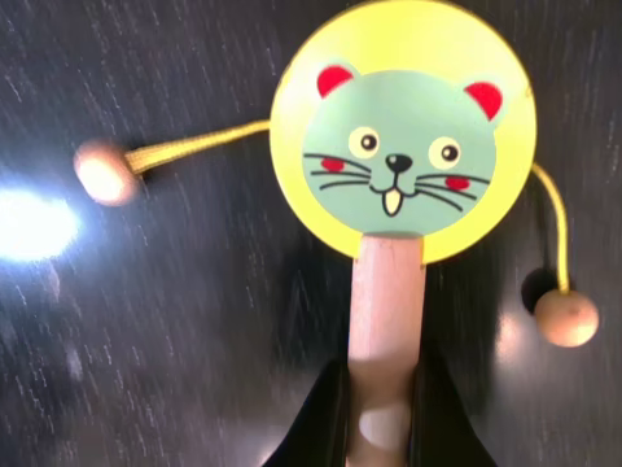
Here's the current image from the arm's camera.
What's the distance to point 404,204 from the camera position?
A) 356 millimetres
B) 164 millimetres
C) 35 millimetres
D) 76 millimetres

D) 76 millimetres

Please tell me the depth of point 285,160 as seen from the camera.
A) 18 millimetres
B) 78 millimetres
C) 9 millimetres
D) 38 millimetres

B) 78 millimetres

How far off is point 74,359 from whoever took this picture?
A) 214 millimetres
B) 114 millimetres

B) 114 millimetres

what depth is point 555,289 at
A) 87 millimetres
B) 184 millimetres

A) 87 millimetres

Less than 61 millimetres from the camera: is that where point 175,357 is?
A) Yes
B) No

B) No

